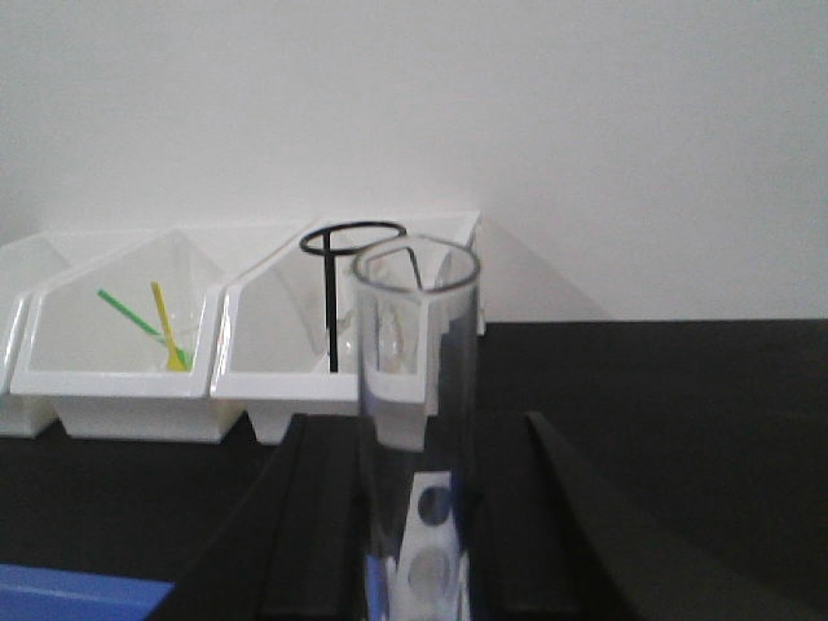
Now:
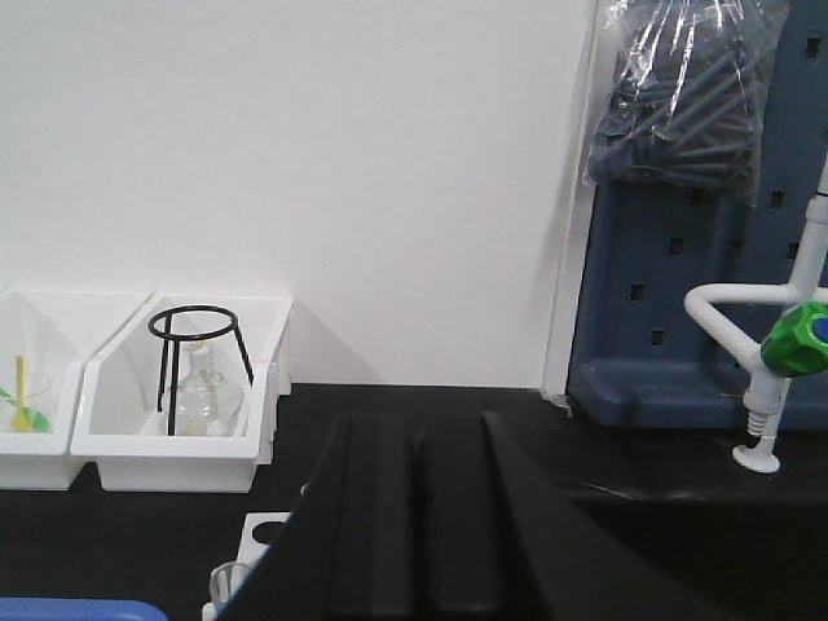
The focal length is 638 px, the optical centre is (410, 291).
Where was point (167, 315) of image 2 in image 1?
[324, 233]
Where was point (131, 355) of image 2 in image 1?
[288, 283]
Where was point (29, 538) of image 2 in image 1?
[166, 500]
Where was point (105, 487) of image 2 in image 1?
[260, 439]
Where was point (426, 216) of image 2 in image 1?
[662, 71]
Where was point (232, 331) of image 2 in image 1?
[405, 251]
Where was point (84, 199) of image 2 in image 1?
[235, 112]
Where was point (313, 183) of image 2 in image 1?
[497, 47]
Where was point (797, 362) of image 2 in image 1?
out of view
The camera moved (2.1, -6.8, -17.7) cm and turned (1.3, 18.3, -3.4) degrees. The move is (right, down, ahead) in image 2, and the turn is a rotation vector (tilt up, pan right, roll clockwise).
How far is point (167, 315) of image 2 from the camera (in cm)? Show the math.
In image 1: (324, 233)
Lens distortion: small
Corrected for the turn = (324, 233) rotated by (-1.3, -18.3, 3.4) degrees = (103, 231)
Parallax in y = 231 - 315 = -84 px
Pixels from centre = 231 - 291 = -60 px
Depth = (focal length * move down - pixels from centre * move ahead) / parallax = (638 * (-6.8) - (-60) * (-17.7)) / (-84) = (-4338.4 - 1062) / (-84) = -5400.4 / (-84) = 64.3 cm
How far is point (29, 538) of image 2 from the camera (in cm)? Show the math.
In image 1: (166, 500)
Lens distortion: small
Corrected for the turn = (166, 500) rotated by (-1.3, -18.3, 3.4) degrees = (-131, 537)
Parallax in x = -131 - 29 = -160 px
Pixels from centre = -131 - 410 = -541 px
Depth = (focal length * move right - pixels from centre * move ahead) / parallax = (638 * 2.1 - (-541) * (-17.7)) / (-160) = (1339.8 - 9575.7) / (-160) = -8235.9 / (-160) = 51.5 cm
